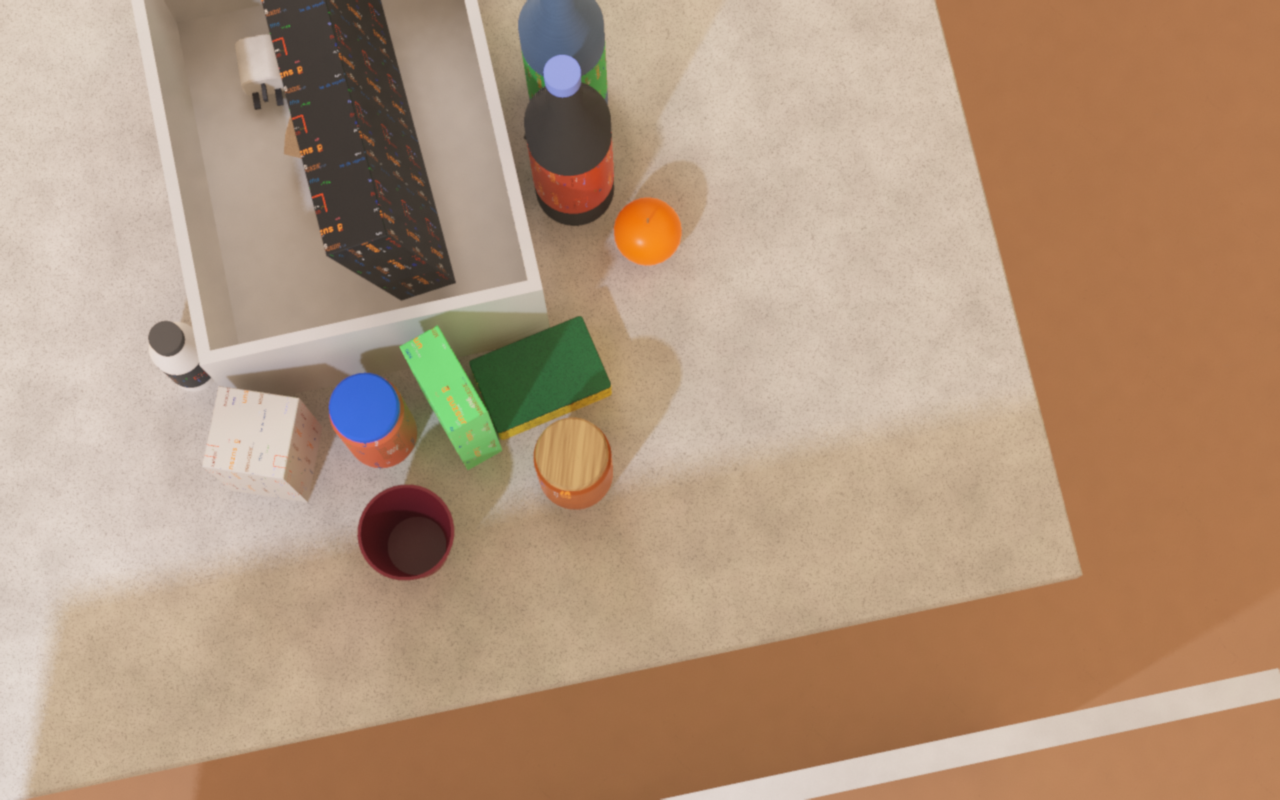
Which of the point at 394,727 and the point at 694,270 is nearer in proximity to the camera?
the point at 694,270

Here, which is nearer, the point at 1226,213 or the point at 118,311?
the point at 118,311

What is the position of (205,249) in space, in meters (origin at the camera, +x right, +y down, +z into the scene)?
(-0.394, -0.136, 1.805)

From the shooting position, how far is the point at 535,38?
172.5 centimetres

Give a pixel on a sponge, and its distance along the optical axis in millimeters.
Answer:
[541,377], 1831 millimeters

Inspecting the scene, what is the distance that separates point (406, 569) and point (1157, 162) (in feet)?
4.253

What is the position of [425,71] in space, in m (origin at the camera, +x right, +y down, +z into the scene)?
(-0.208, -0.319, 1.933)

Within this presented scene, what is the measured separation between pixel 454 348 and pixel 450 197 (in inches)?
6.33

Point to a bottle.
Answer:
[570, 145]

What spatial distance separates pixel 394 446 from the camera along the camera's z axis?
1782 millimetres

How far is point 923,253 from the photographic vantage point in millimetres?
1897

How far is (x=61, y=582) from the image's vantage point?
6.015 ft

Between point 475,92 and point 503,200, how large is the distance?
0.113 meters

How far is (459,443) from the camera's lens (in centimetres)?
173.3

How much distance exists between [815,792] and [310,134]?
27.07 inches

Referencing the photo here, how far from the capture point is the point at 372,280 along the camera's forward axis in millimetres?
1735

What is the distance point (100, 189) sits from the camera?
75.29 inches

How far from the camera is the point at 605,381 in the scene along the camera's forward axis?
1830 millimetres

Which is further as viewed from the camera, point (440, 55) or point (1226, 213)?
point (1226, 213)
